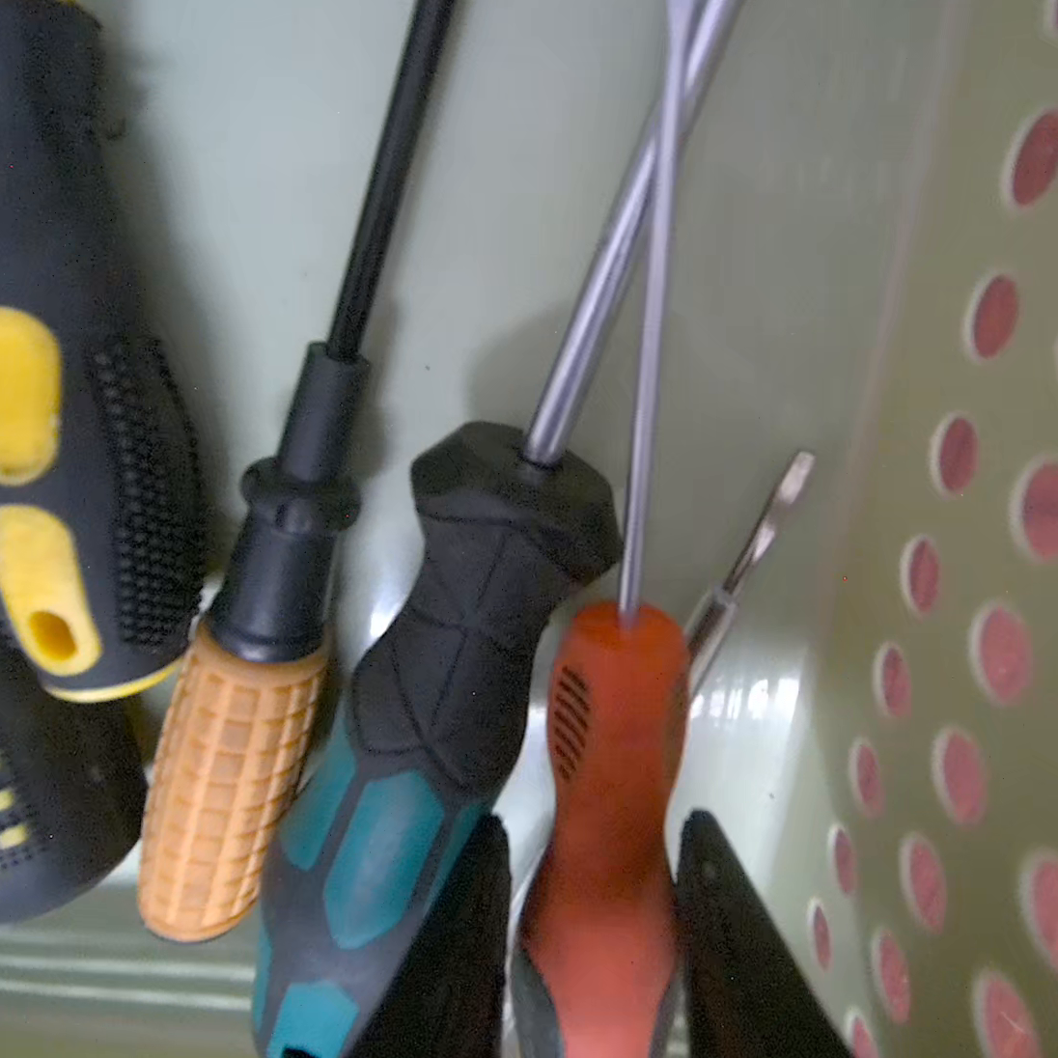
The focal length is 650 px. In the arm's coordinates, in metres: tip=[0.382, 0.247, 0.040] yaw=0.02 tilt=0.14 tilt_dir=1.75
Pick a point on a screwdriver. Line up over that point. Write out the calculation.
Screwdriver: at (74, 472)
Spot straight below the gripper: (593, 852)
Error right in the picture: about -0.066 m
Error up in the picture: about 0.053 m
Picture right, in the arm's axes = (cos(yaw), sin(yaw)) = (cos(0.02), sin(0.02)) = (1.000, 0.020)
Picture up, in the arm's axes = (-sin(yaw), cos(yaw)) = (-0.020, 1.000)
Move = error right * picture right + error up * picture up = -0.066 * (1.000, 0.020) + 0.053 * (-0.020, 1.000) = (-0.067, 0.052) m
Target = tip + move = (0.382, 0.247) + (-0.067, 0.052) = (0.315, 0.299) m
Length of the move = sqrt((-0.067)^2 + 0.052^2) = 0.085 m
Lined up before moving (within 0.02 m)? 0.085 >= 0.02, so no
